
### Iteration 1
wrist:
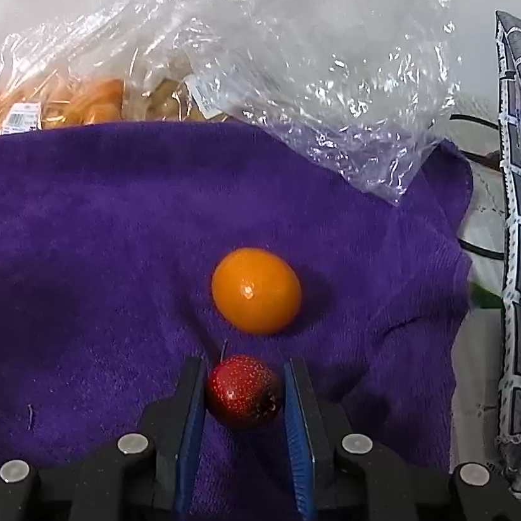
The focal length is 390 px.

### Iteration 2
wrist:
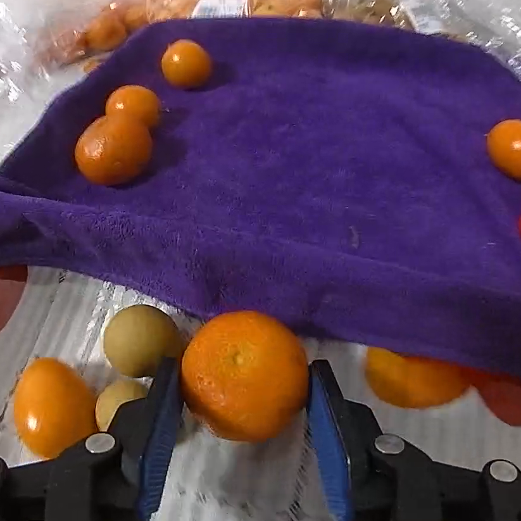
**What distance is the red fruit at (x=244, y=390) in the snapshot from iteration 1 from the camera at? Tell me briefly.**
10.7 cm or so.

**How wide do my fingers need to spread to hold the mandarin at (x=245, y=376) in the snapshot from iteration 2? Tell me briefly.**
The mandarin at (x=245, y=376) in the snapshot from iteration 2: about 3.6 cm.

